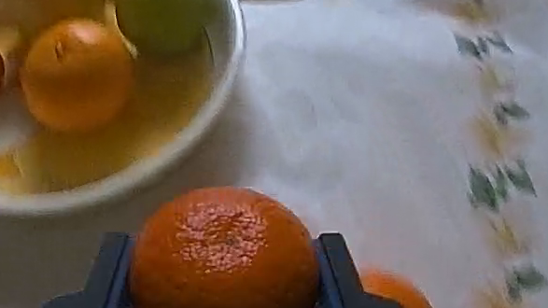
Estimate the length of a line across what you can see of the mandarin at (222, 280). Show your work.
Real size ≈ 3.4 cm
Edges: (129, 280), (318, 280)
Apparent size = 318 - 129 = 189 px
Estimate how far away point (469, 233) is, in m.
0.25
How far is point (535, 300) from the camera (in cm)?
22.5
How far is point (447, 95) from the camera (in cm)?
30.1
